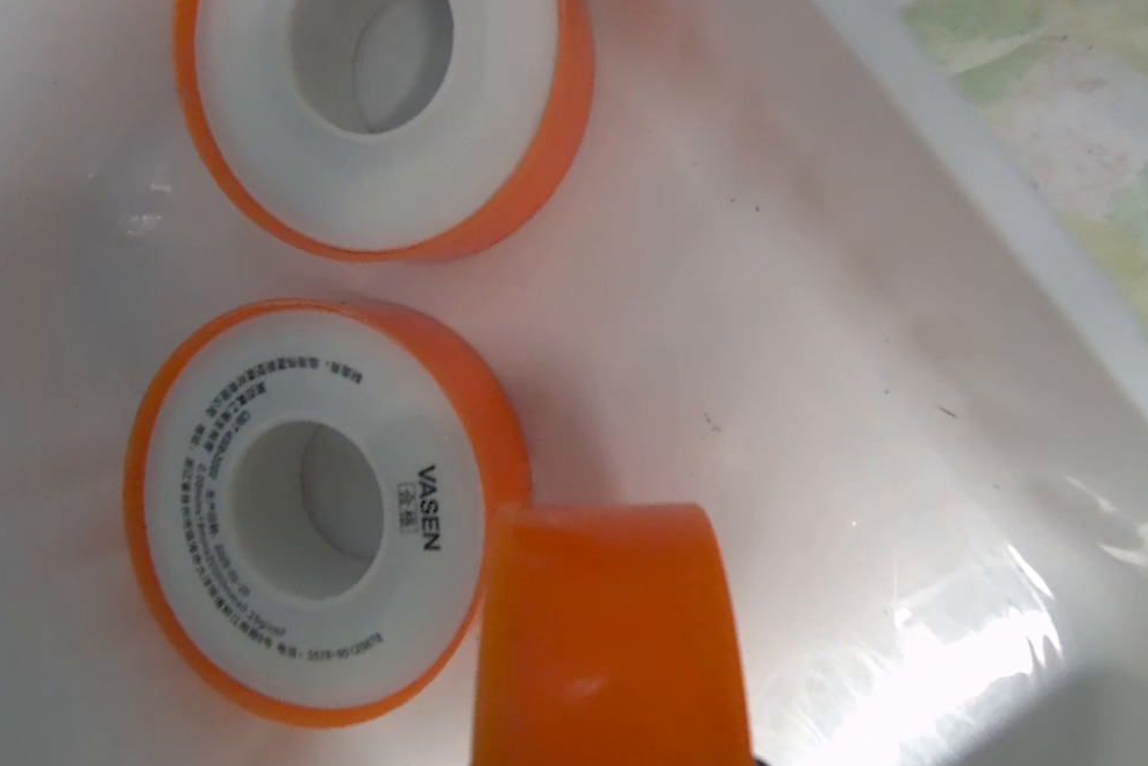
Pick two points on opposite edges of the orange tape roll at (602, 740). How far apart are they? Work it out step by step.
Physical size ~ 2.4 cm
Opposite edges: (475, 740), (748, 740)
Size in the image = 748 - 475 = 273 px
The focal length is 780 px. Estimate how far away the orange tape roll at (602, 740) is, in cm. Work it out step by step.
Depth = focal length * physical size / size in the image = 780 * 2.4 / 273 = 6.9 cm
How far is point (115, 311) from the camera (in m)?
0.165
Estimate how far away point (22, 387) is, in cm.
15.6
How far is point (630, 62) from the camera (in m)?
0.145
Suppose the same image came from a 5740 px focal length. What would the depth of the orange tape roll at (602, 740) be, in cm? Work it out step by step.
Depth = focal length * physical size / size in the image = 5740 * 2.4 / 273 = 50.5 cm
